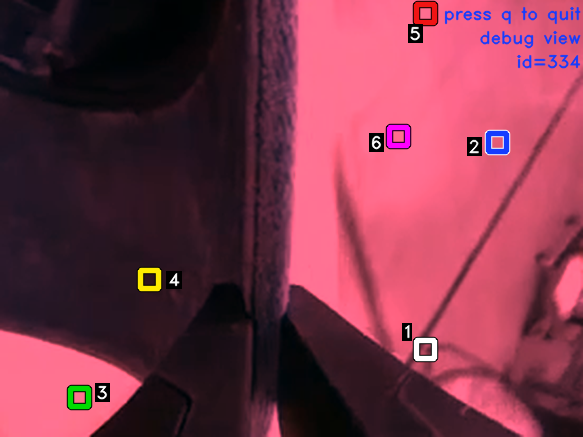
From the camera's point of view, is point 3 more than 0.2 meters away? Yes.
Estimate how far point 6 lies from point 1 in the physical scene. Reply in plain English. 1.09 meters
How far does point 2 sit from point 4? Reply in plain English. Somewhere around 3.16 meters.
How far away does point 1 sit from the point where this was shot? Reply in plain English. Close to 3.07 meters.
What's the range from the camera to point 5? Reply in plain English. I'd say 2.39 meters.
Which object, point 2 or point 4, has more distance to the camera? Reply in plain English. Farther: point 2
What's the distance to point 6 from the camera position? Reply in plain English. 2.43 meters from the camera.
